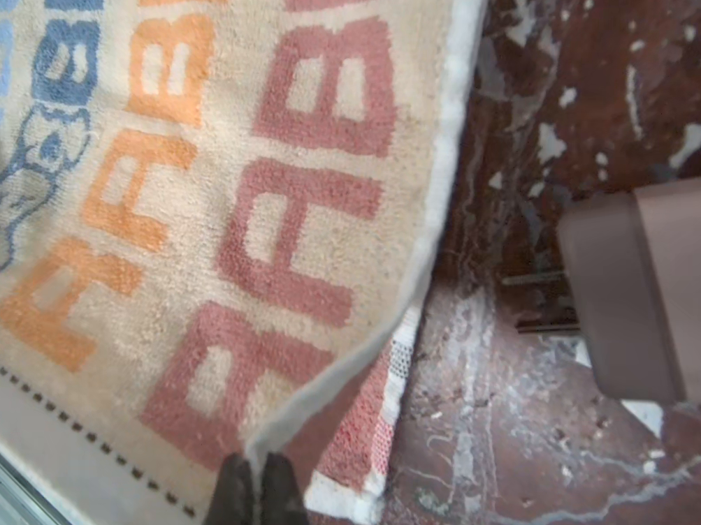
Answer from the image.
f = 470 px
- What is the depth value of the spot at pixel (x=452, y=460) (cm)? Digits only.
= 16.9
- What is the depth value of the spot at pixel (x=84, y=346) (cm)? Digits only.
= 13.3
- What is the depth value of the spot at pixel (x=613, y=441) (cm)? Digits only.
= 15.2
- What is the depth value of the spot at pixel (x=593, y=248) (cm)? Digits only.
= 11.8
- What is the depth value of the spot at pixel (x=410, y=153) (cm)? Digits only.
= 13.9
